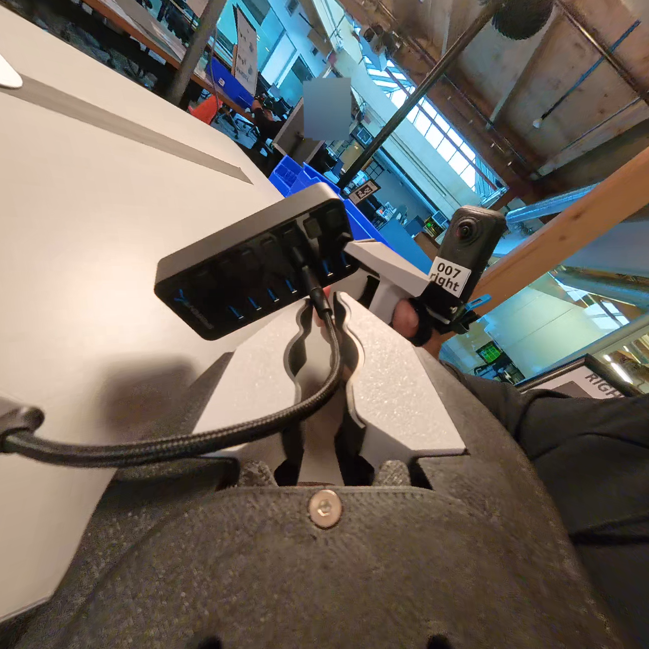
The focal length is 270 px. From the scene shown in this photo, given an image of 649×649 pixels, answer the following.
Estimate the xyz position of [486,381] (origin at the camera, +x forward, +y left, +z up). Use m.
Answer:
(0.424, -0.252, -0.089)

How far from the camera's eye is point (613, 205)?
1321 millimetres

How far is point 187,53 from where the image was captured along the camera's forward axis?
502mm

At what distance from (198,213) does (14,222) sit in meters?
0.17

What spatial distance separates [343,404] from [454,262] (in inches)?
6.89

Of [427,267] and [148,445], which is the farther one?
[427,267]

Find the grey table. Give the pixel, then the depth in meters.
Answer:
[87, 197], 0.208 meters

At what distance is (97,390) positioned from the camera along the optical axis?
0.13 meters

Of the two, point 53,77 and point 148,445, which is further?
point 53,77

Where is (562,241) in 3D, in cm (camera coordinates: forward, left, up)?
(142.0, -124.0, 43.3)

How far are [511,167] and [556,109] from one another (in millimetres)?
1366

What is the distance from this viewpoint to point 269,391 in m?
0.08

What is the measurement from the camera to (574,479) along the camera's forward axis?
27.0 cm

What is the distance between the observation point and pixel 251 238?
129mm

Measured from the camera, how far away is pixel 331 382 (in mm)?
90

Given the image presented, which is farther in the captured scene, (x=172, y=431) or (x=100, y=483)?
(x=100, y=483)

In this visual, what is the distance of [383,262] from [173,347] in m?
0.14

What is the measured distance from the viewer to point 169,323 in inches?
7.35
